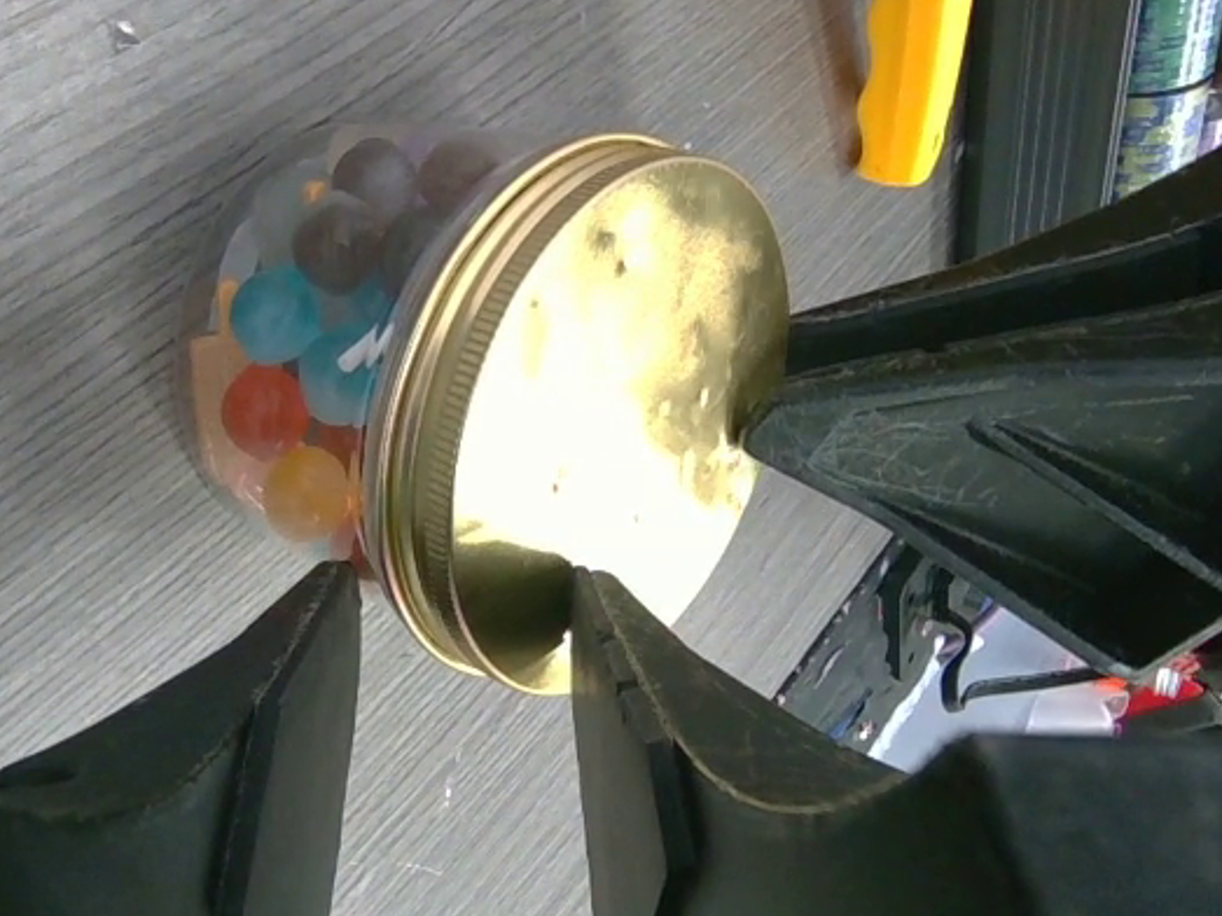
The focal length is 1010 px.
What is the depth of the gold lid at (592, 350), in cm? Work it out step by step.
Physical size ≈ 7.5 cm
Endpoints: (484, 674), (661, 145)
Apparent size = √((661 - 484)² + (674 - 145)²) = 558 px
Depth = focal length × physical size / apparent size = 1010 × 7.5 / 558 = 13.6 cm
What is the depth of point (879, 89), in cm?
28.2
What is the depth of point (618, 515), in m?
0.151
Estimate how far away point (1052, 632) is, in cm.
17.4
